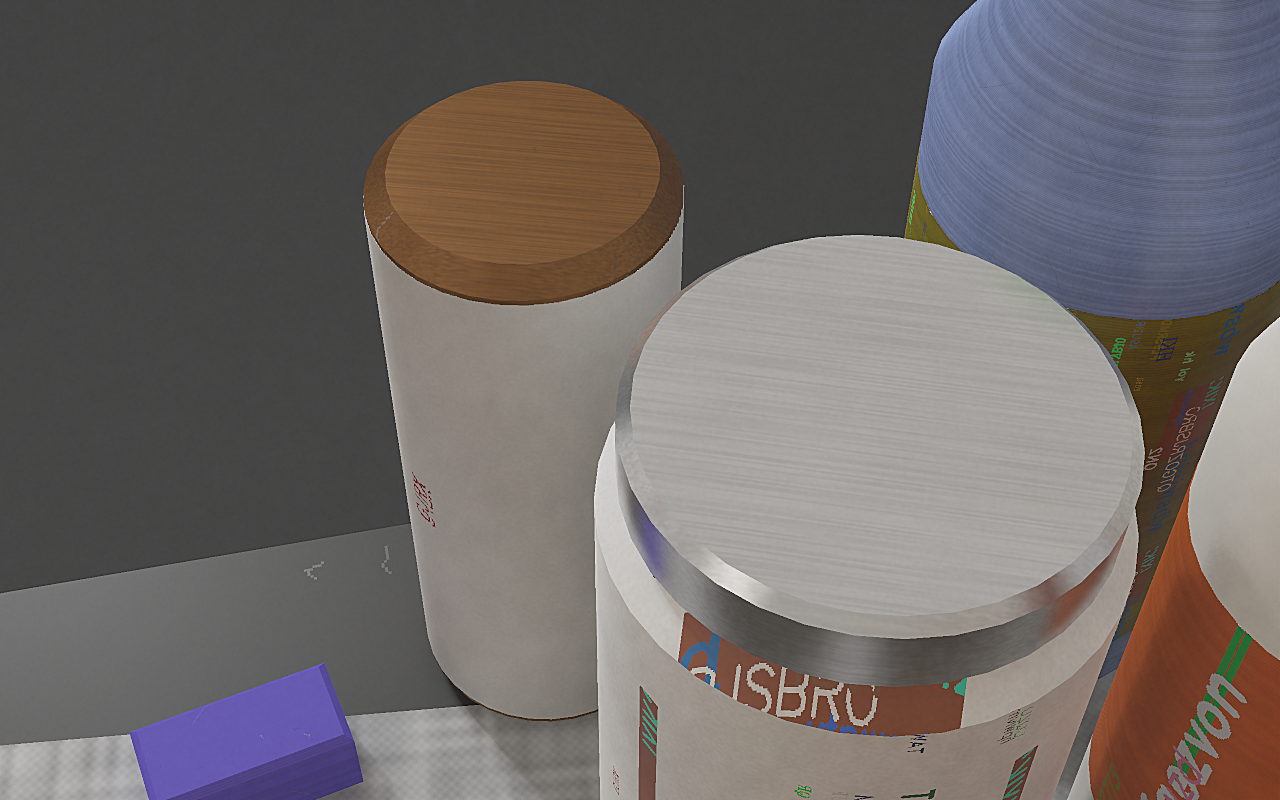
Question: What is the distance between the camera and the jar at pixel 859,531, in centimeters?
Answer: about 22.4 centimetres

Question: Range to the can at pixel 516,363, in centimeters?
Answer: about 28.5 centimetres

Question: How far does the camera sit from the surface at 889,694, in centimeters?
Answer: about 22.7 centimetres

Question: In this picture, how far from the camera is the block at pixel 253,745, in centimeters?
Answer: about 34.8 centimetres

